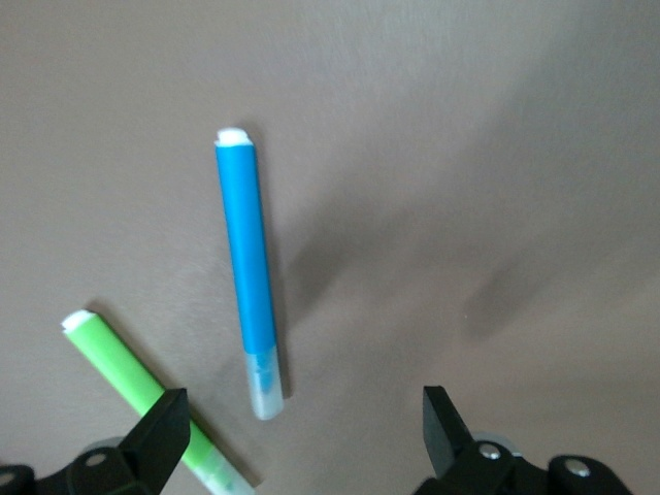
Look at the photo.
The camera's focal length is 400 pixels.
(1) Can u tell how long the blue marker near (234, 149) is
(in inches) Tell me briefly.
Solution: Tip to tip, the blue marker near (234, 149) measures about 5.2 inches.
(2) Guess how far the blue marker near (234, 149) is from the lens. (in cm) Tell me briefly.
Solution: The blue marker near (234, 149) lies at roughly 15.6 centimetres from the camera.
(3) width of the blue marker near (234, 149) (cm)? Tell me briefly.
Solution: The true width of the blue marker near (234, 149) is 1.4 centimetres.
